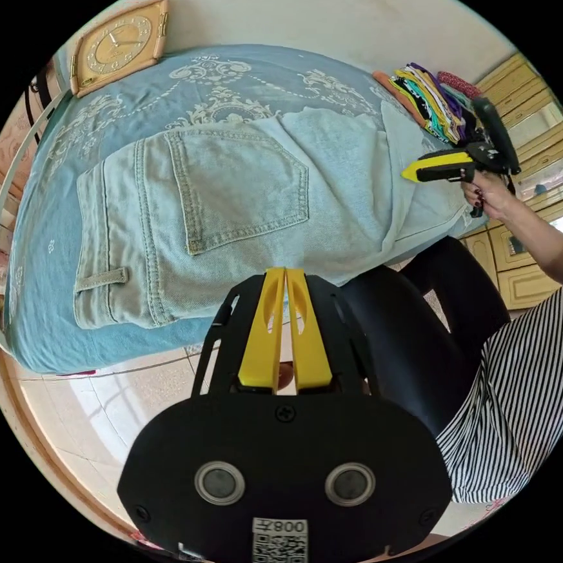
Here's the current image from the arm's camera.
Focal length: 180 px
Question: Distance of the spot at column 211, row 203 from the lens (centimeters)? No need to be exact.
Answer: 14 cm

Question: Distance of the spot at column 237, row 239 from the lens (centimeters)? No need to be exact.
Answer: 15 cm

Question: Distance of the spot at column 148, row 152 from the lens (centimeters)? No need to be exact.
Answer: 12 cm

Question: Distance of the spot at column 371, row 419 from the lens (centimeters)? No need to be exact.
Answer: 4 cm

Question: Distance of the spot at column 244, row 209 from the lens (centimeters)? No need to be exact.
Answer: 15 cm

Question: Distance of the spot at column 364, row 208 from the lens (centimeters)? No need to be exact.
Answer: 17 cm

